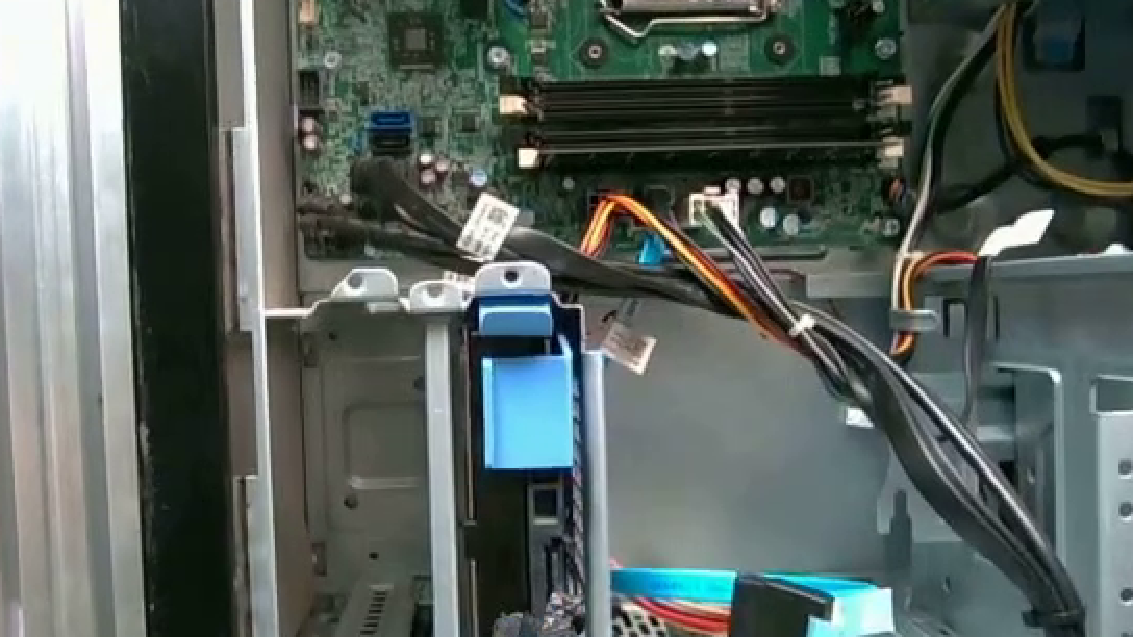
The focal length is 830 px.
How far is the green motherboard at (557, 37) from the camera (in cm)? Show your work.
Actual size ≈ 24.4 cm
Opposite edges: (294, 37), (900, 37)
Size in pixels = 900 - 294 = 606 px
Depth = focal length · actual size / size in pixels = 830 · 24.4 / 606 = 33.4 cm
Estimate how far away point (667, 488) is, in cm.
35.5
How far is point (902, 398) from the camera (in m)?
0.26
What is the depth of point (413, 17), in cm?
32.7
